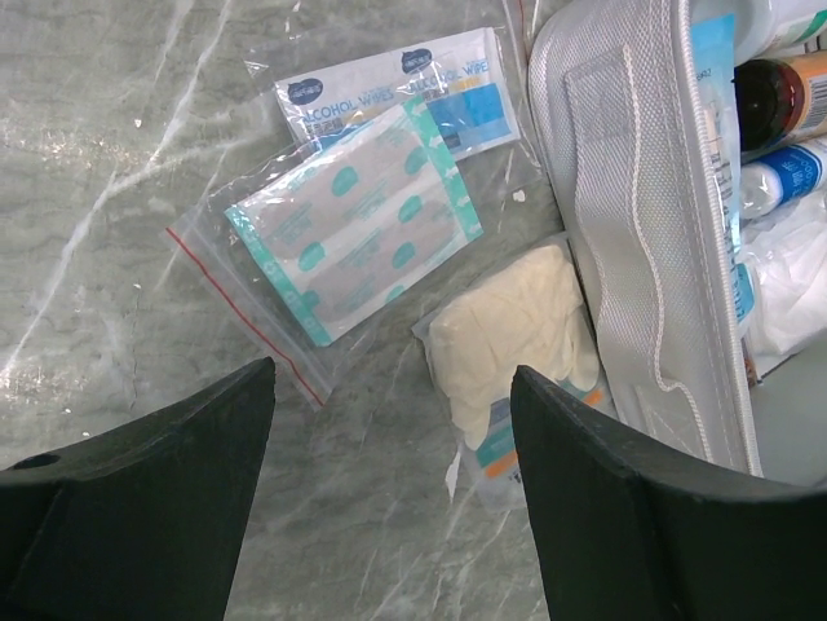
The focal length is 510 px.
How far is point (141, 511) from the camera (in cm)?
7.7
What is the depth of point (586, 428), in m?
0.095
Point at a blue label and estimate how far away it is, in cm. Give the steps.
Position in the image: (796, 167)
Edges: (782, 149), (807, 193)
Size in pixels = sqrt((807 - 782)**2 + (193 - 149)**2) = 51 px
True size ~ 2.8 cm
Depth = focal length * true size / size in pixels = 510 * 2.8 / 51 = 28.0 cm
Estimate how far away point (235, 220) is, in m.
0.185
